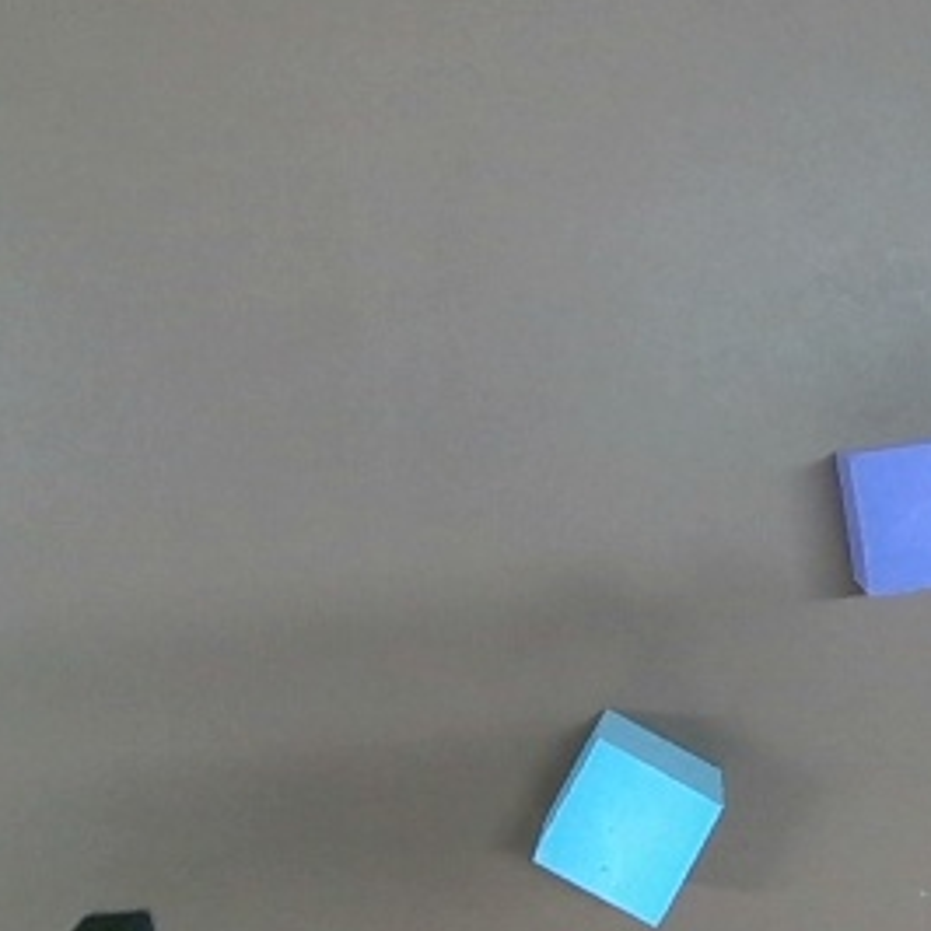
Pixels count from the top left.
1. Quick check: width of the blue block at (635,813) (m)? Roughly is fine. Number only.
0.06
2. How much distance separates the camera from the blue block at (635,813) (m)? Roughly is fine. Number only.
0.56
